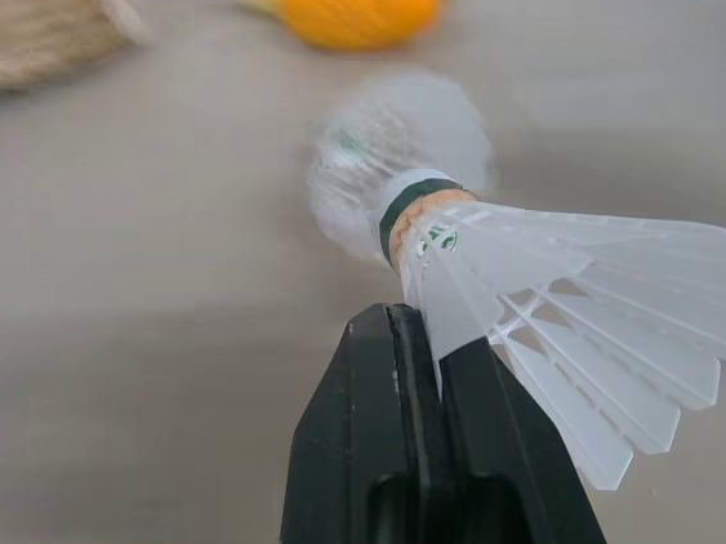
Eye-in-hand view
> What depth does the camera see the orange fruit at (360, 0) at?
Roughly 294 millimeters.
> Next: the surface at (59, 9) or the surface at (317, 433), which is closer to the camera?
That would be the surface at (317, 433).
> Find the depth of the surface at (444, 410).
Somewhere near 65 millimeters.
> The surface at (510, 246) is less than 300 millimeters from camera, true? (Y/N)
Y
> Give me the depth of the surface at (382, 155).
The camera is 160 millimeters from the surface at (382, 155).
